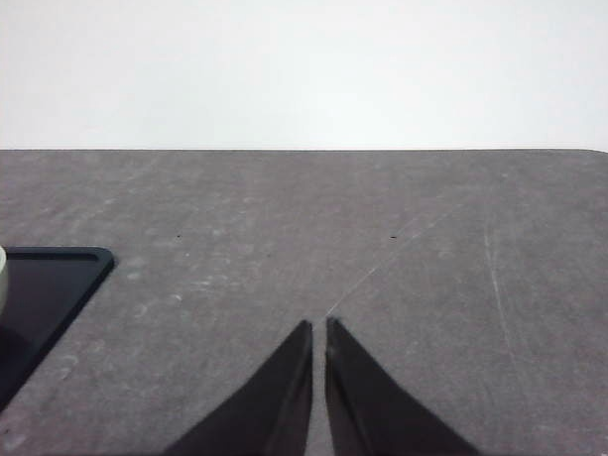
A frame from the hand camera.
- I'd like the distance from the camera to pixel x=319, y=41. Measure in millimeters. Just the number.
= 657
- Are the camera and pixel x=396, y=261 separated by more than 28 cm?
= Yep
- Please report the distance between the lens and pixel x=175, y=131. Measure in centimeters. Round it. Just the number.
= 73
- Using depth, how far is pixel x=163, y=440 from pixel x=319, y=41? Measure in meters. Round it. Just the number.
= 0.57
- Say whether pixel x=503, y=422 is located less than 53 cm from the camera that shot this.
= Yep
